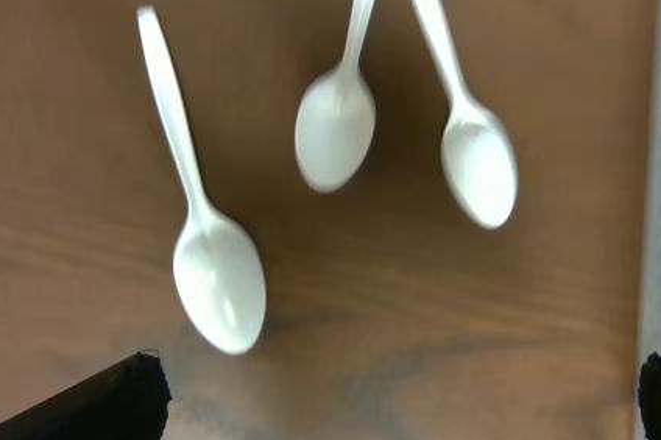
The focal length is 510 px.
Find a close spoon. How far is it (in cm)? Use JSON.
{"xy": [215, 258], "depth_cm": 22.6}
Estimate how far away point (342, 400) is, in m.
0.232
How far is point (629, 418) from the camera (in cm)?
25.8
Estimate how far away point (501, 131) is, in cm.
27.0
